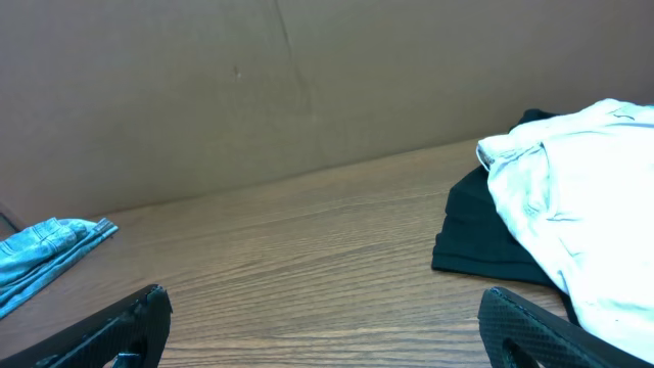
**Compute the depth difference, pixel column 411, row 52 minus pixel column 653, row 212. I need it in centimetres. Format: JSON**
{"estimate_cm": 25.9}

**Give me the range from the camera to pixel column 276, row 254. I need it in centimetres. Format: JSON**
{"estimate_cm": 44.9}

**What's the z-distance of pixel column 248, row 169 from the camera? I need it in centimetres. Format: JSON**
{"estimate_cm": 67.4}

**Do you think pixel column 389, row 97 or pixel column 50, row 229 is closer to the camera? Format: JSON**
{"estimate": "pixel column 389, row 97"}

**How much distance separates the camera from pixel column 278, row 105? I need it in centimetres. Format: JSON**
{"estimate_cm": 59.5}

